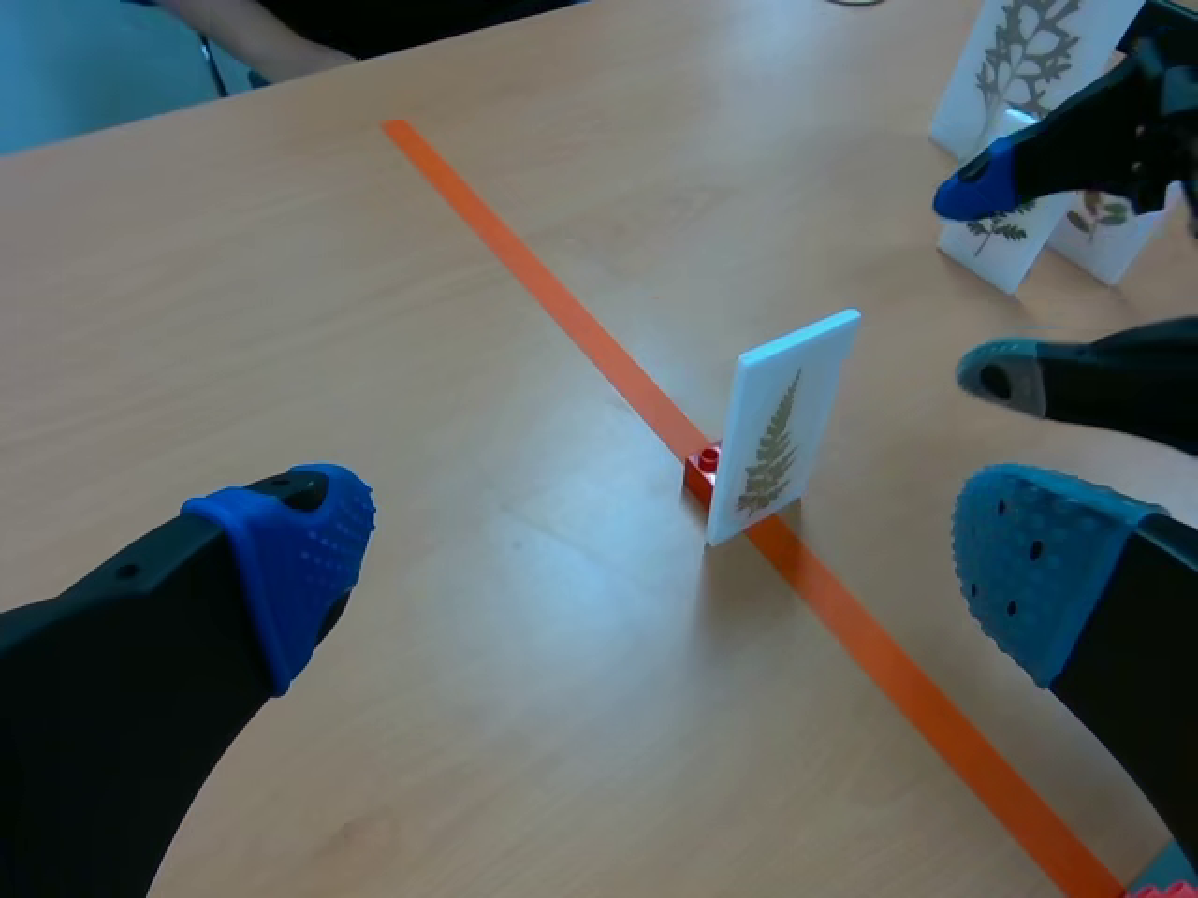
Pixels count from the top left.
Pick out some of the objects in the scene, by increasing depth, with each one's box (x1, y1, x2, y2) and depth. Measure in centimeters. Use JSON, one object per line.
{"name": "white card with leaf", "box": [708, 309, 861, 544], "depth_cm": 27.7}
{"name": "red toy brick", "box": [683, 443, 721, 511], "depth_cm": 33.9}
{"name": "white card with leaf", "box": [938, 110, 1073, 294], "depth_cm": 43.3}
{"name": "white card with leaf", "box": [1048, 183, 1181, 286], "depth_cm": 44.6}
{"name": "white card with leaf", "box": [930, 0, 1144, 161], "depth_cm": 46.2}

